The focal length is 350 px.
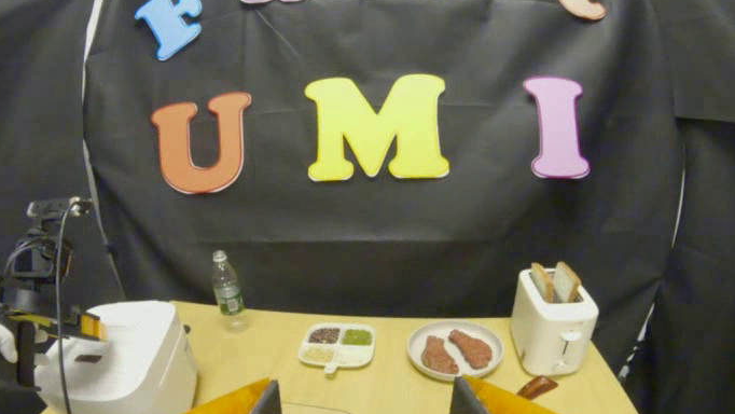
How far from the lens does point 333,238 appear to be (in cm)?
89.1

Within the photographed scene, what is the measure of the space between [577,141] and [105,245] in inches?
53.44

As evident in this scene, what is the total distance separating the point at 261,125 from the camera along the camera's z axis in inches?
33.11

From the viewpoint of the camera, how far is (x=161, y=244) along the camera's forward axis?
2.703ft

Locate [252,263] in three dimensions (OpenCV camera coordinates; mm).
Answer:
(-314, 169, 901)

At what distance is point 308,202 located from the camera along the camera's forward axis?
88.9 cm

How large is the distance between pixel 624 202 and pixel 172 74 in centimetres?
131.1

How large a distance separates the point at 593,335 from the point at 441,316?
1.767ft

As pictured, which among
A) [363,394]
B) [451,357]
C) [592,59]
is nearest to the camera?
[363,394]

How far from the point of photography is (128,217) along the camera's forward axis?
804 mm

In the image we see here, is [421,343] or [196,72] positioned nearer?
[421,343]

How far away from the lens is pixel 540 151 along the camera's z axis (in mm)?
823

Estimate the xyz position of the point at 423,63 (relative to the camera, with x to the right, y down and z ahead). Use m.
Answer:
(0.144, -0.433, 0.836)

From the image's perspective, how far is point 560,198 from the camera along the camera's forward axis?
0.833 metres

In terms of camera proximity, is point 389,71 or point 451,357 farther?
point 389,71

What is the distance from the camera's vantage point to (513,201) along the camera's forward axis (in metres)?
0.847

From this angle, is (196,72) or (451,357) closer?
(451,357)

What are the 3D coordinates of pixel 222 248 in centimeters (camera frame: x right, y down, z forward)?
(-39.1, 11.8, 87.4)

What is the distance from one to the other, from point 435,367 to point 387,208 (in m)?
0.455

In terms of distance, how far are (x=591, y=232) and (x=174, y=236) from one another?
1149 millimetres

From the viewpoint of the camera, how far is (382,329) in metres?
0.765

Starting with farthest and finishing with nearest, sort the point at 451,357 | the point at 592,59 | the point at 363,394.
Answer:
the point at 592,59 > the point at 451,357 > the point at 363,394

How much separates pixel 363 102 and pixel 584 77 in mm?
636
